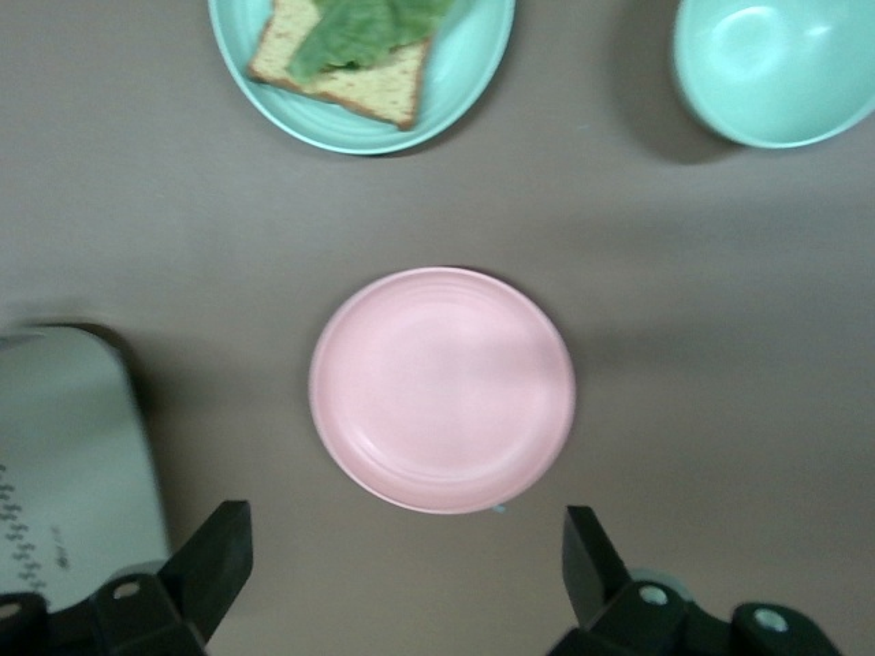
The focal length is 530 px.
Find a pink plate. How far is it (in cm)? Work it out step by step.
Location: (442, 375)
Edges: (311, 390), (574, 390)
Size in the image = 574 − 311 = 263 px
Actual size ≈ 20.5 cm
Depth = focal length × actual size ÷ size in the image = 530 × 20.5 ÷ 263 = 41.3 cm
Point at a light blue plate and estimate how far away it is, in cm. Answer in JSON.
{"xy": [469, 47], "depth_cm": 35.8}
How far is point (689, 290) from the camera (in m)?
0.401
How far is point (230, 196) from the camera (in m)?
0.399
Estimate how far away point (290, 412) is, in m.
0.441
